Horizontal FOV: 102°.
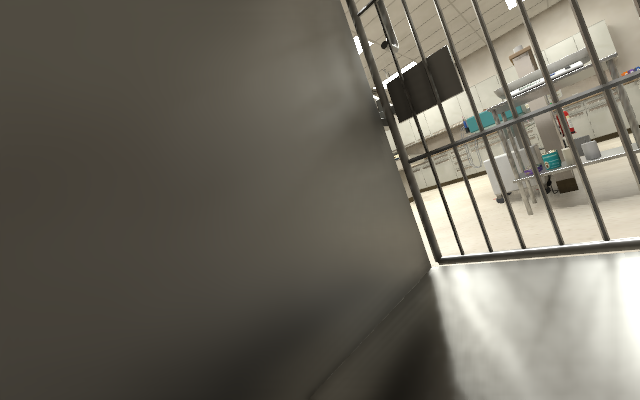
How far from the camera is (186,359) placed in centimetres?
16.7

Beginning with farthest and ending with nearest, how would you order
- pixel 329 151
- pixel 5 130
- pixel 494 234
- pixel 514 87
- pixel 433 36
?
pixel 433 36, pixel 514 87, pixel 494 234, pixel 329 151, pixel 5 130

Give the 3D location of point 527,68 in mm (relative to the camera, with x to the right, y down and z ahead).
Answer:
(1606, -1018, 2030)

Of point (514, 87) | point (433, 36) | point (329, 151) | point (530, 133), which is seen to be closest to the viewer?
point (329, 151)

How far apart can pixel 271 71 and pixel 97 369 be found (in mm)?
280

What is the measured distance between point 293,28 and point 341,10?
0.519 feet

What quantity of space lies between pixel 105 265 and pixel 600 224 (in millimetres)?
464

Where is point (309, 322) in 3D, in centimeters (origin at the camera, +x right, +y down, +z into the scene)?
(-1.0, 11.1, 23.8)

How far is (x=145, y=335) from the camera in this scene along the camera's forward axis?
0.156 m

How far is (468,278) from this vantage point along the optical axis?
342 mm

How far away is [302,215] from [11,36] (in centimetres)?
22.3

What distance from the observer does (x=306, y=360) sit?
226 mm

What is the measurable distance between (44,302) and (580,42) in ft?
26.091

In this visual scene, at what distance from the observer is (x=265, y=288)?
0.216 m

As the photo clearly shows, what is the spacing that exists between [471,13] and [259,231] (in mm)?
6460

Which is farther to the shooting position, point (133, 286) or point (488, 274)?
point (488, 274)

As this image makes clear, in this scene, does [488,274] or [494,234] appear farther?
[494,234]

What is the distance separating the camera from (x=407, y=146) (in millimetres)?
7879

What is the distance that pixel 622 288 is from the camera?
0.226 m

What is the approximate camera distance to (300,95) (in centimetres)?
30.9

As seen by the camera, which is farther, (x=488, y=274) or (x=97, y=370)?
(x=488, y=274)

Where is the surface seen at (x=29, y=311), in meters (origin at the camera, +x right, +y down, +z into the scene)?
(-0.142, 0.054, 0.128)

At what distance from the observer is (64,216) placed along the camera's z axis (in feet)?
0.475
